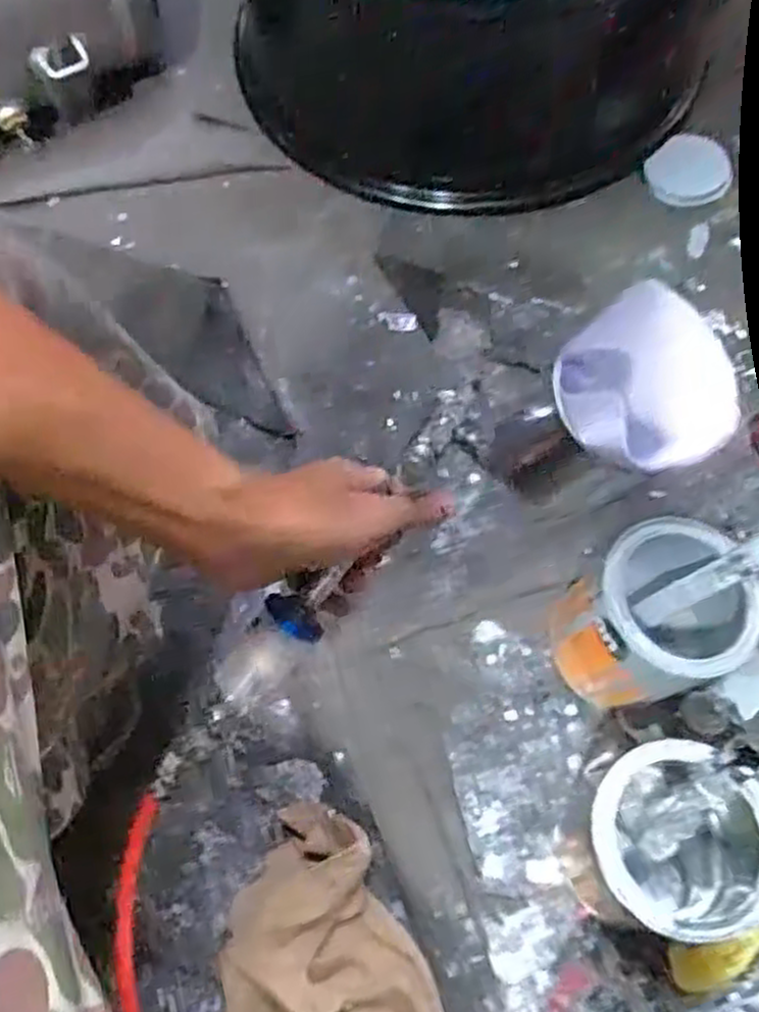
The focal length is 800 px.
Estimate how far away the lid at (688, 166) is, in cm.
85.2
